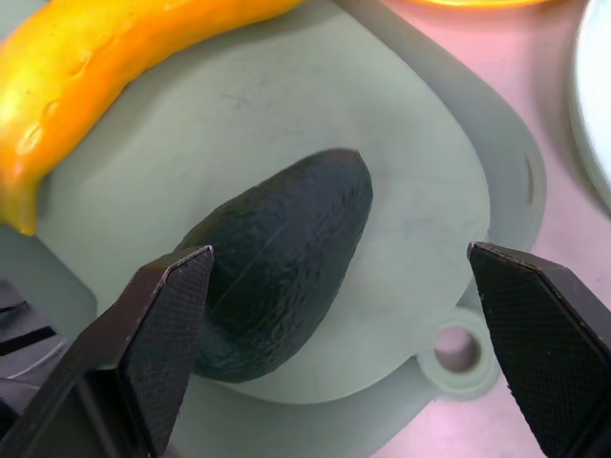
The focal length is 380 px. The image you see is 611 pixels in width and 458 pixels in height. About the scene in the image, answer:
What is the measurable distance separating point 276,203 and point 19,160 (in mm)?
107

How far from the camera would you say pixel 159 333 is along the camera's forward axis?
0.068m

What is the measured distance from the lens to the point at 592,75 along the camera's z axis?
0.173m

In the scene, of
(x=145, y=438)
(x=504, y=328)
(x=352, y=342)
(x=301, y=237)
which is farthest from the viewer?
(x=352, y=342)

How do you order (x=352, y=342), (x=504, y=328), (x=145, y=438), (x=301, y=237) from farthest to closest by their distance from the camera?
(x=352, y=342)
(x=301, y=237)
(x=504, y=328)
(x=145, y=438)

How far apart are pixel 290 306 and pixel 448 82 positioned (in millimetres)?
138

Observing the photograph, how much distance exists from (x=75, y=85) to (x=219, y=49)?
65 millimetres

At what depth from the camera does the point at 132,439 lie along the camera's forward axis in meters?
0.062

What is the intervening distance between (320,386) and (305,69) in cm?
14.1

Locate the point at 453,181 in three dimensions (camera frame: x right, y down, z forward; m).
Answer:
(0.068, -0.021, 0.168)

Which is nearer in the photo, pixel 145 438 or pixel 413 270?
pixel 145 438

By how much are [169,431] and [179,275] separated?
30 mm

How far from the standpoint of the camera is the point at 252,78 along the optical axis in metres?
0.176

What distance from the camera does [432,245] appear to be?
16.2cm

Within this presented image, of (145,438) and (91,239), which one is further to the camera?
(91,239)

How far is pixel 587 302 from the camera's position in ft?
0.214

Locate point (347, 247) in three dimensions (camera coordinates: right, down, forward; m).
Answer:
(0.016, 0.006, 0.125)

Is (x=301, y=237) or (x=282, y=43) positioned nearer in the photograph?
(x=301, y=237)

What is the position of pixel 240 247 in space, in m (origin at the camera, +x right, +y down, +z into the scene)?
(-0.016, 0.005, 0.099)

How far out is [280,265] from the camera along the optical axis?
100 millimetres

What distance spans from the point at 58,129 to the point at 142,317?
0.121 meters

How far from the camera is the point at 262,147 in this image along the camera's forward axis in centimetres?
17.1

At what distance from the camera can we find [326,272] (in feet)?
0.373
